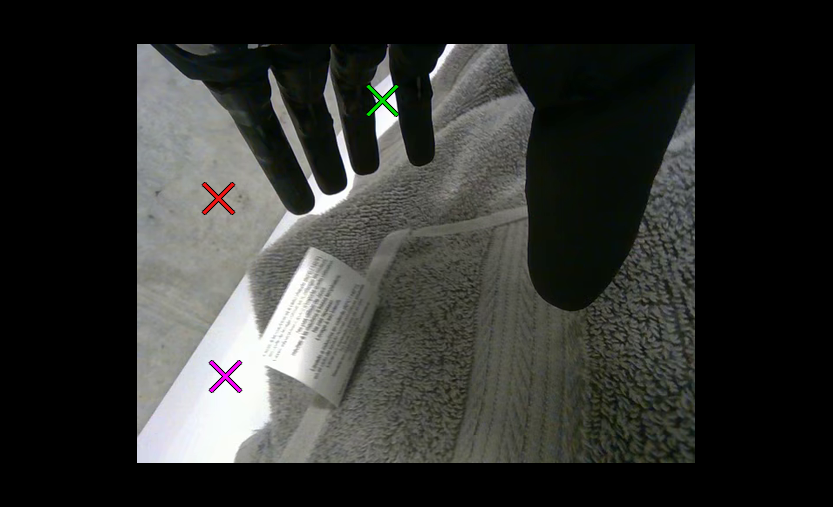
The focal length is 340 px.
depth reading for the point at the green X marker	648 mm
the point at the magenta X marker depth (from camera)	346 mm
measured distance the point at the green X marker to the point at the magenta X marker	532 mm
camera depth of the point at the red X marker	567 mm
